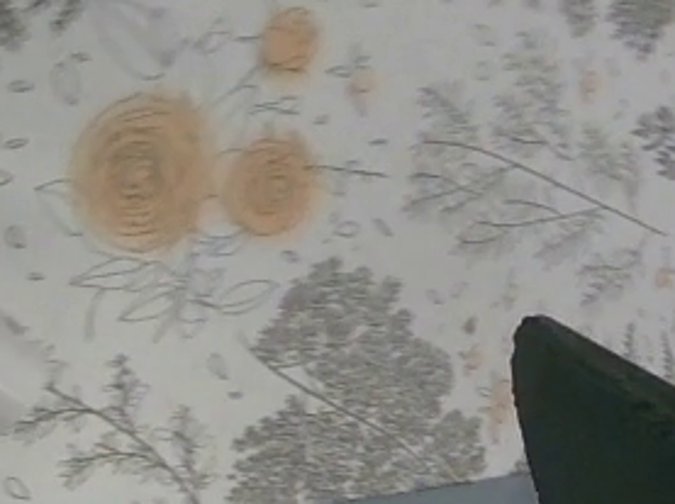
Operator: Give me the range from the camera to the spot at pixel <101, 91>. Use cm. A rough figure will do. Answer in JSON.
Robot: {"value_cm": 22}
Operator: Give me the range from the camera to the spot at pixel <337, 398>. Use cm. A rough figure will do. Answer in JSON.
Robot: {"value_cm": 30}
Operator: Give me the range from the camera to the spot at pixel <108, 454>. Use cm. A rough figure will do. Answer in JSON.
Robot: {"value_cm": 24}
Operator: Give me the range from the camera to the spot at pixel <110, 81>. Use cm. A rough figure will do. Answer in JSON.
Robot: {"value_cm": 22}
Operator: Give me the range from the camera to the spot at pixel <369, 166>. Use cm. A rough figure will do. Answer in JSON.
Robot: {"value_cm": 29}
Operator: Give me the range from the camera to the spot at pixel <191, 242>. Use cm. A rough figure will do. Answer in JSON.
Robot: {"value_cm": 25}
